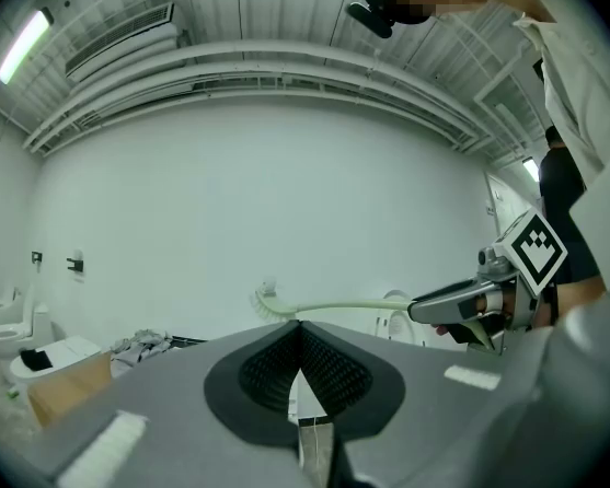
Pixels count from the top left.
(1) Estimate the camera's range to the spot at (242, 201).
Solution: 36.9 inches
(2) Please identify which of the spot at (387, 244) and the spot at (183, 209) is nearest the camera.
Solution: The spot at (183, 209)
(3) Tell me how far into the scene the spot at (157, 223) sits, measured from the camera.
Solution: 32.5 inches
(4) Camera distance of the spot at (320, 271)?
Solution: 37.4 inches
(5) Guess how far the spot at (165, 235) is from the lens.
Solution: 32.6 inches
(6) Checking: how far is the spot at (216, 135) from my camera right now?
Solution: 38.6 inches
